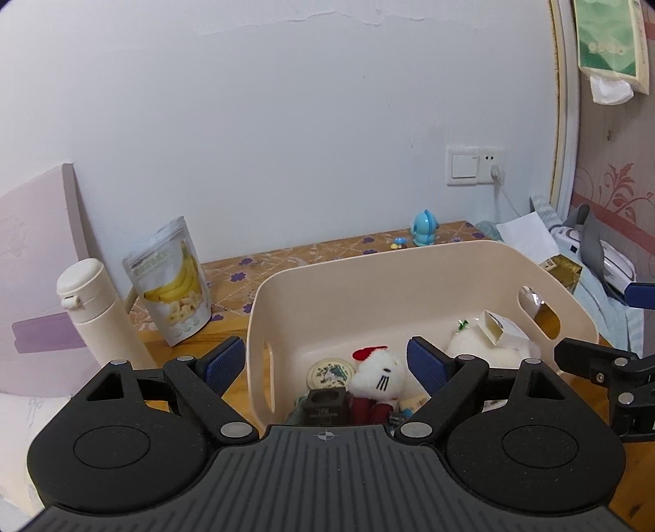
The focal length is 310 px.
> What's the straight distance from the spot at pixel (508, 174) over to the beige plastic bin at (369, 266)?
0.569 meters
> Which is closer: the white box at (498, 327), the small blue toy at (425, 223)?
the white box
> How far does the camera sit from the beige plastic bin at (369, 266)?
0.329 meters
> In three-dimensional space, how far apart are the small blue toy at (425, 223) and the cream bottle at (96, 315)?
0.530 meters
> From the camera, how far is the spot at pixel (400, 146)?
0.566 meters
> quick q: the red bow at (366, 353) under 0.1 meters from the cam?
no
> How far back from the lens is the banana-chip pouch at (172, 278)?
0.381 meters
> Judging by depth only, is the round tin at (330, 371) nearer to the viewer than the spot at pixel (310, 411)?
no
